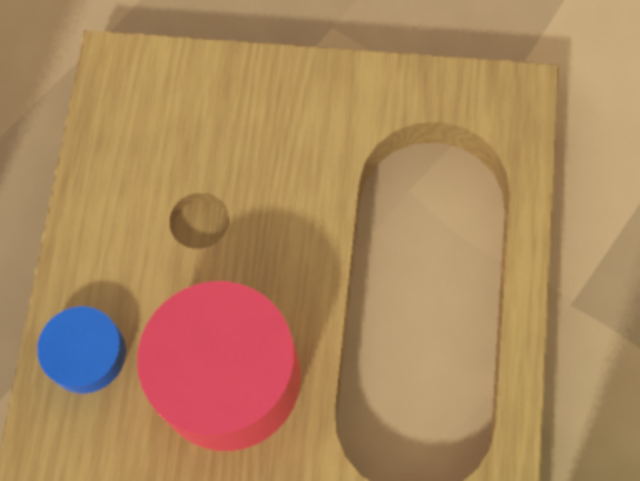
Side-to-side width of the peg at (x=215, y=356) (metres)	0.036
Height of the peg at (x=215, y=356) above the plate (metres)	0.022
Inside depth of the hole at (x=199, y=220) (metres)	0.005
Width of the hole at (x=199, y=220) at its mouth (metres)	0.016
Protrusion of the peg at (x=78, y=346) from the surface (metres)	0.008
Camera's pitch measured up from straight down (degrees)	20
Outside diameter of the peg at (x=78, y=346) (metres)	0.020
